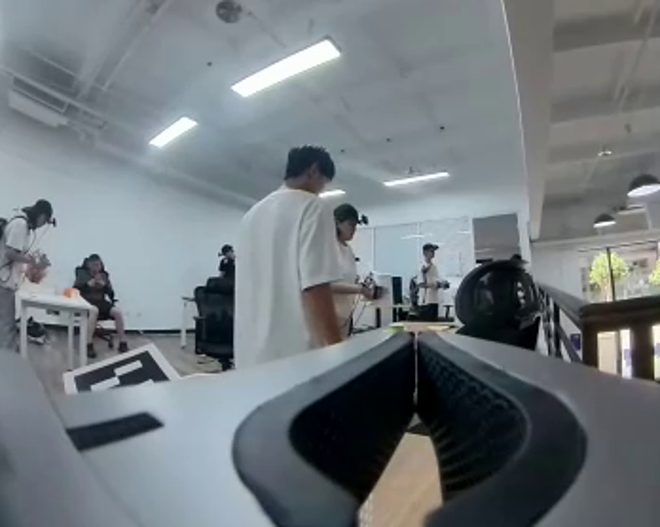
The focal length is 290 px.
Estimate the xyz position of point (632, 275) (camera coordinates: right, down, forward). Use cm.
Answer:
(595.9, 66.6, 387.9)

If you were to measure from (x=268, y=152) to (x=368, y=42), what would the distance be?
349.1 cm

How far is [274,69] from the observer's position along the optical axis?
2.09 m

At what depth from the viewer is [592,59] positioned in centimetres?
190.2

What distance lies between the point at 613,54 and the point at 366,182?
518.5cm

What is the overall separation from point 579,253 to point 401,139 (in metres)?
4.48

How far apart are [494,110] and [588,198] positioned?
3.51m

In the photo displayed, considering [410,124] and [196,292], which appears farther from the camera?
[410,124]

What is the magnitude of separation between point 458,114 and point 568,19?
2.13 m

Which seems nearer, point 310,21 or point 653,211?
point 310,21

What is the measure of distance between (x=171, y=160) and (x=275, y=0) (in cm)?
370.7

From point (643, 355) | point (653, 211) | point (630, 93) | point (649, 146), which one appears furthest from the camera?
point (653, 211)

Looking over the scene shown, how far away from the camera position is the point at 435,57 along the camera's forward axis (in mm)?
2589

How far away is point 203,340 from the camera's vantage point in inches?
115.49

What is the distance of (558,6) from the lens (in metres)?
1.46

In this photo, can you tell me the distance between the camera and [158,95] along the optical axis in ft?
12.68

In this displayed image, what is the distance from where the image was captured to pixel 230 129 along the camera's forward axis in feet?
15.80

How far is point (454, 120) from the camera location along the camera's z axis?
3.81 metres

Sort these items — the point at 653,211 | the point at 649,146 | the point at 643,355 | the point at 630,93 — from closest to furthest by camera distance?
1. the point at 643,355
2. the point at 630,93
3. the point at 649,146
4. the point at 653,211

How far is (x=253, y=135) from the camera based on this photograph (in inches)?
196.27

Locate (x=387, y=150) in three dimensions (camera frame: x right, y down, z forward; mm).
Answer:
(1049, -2147, 5138)

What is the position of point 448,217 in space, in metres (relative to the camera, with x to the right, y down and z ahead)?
(2.258, -0.847, 5.161)
